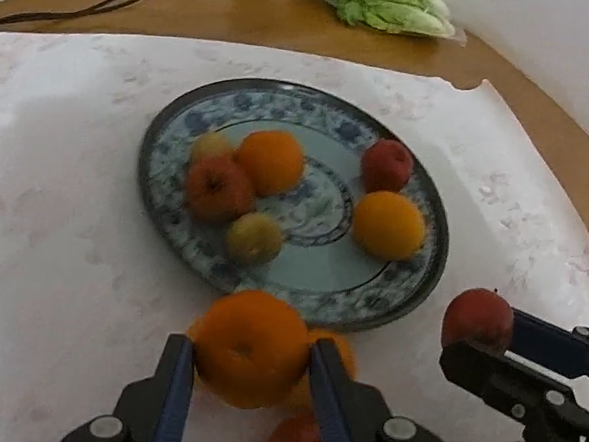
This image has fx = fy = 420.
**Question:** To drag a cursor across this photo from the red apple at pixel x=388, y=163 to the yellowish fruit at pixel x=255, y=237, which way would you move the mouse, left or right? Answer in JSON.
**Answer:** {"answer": "left"}

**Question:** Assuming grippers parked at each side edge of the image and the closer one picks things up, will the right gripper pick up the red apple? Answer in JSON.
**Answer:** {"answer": "yes"}

